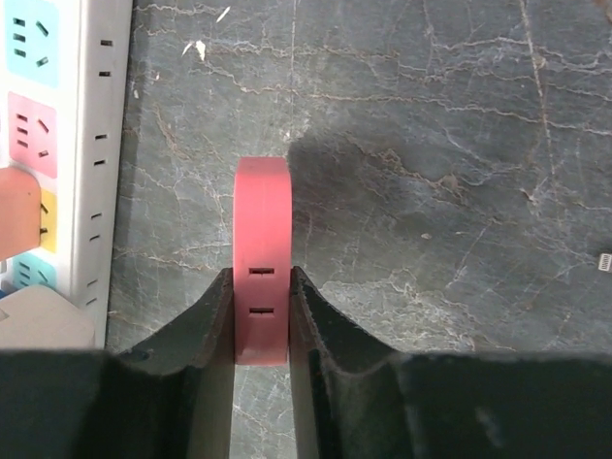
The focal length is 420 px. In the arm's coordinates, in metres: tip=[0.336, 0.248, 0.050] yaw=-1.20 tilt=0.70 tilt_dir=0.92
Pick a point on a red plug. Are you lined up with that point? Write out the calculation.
Red plug: at (261, 236)
Where the gripper would land if lowered vertically: (262, 274)
Gap right in the picture ~ 0.008 m
Gap up in the picture ~ 0.021 m
Picture right, in the arm's axes = (cos(yaw), sin(yaw)) = (cos(-1.20), sin(-1.20)) = (0.362, -0.932)
Picture up, in the arm's axes = (-sin(yaw), cos(yaw)) = (0.932, 0.362)
Move = gap right * picture right + gap up * picture up = 0.008 * (0.362, -0.932) + 0.021 * (0.932, 0.362) = (0.022, 0.000) m
Goal = tip + move = (0.336, 0.248) + (0.022, 0.000) = (0.358, 0.248) m
Length of the move = sqrt(0.022**2 + 0.000**2) = 0.022 m
Lined up (within 0.02 m)? 0.022 >= 0.02, so no
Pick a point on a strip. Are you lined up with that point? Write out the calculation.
Strip: at (95, 139)
Where the gripper would land if lowered vertically: (262, 274)
Gap right in the picture ~ -0.095 m
Gap up in the picture ~ 0.041 m
Picture right, in the arm's axes = (cos(yaw), sin(yaw)) = (cos(-1.20), sin(-1.20)) = (0.362, -0.932)
Picture up, in the arm's axes = (-sin(yaw), cos(yaw)) = (0.932, 0.362)
Move = gap right * picture right + gap up * picture up = -0.095 * (0.362, -0.932) + 0.041 * (0.932, 0.362) = (0.004, 0.103) m
Goal = tip + move = (0.336, 0.248) + (0.004, 0.103) = (0.340, 0.351) m
Length of the move = sqrt(0.004**2 + 0.103**2) = 0.103 m
Lined up (within 0.02 m)? 0.103 >= 0.02, so no
